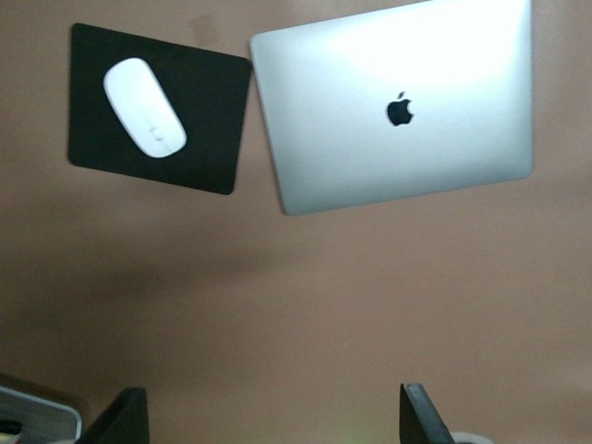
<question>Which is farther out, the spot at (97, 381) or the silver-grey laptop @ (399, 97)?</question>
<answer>spot at (97, 381)</answer>
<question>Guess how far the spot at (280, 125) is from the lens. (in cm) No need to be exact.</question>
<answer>50</answer>
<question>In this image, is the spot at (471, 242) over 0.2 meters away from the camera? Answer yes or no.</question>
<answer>Yes.</answer>
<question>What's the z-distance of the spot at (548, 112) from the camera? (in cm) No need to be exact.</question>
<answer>49</answer>
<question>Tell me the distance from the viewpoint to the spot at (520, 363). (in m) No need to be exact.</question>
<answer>0.59</answer>
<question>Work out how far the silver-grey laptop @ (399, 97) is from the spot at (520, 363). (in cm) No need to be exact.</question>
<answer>41</answer>
